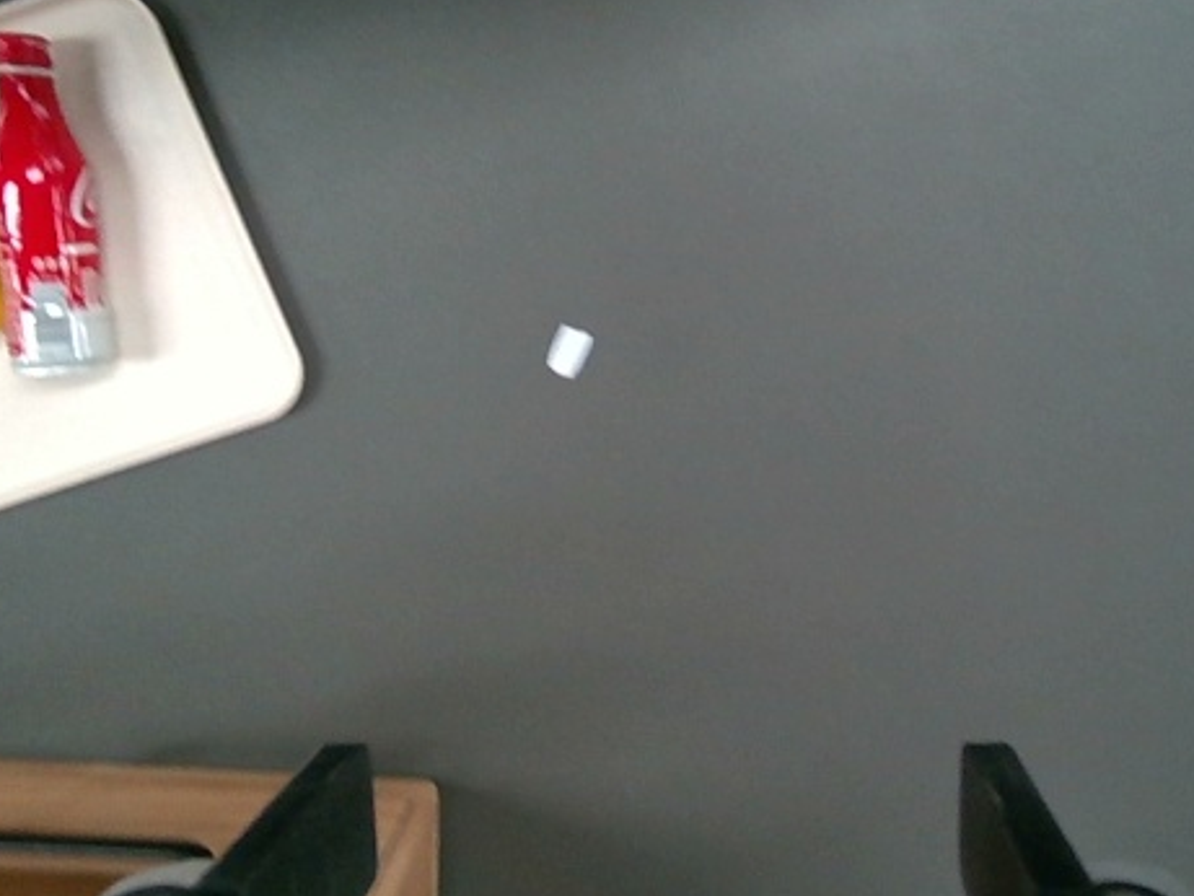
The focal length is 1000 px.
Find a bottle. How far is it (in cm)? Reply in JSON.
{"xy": [37, 179], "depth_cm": 53.6}
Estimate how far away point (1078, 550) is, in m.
0.67
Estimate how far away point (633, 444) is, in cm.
63.6
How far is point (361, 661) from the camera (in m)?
0.66
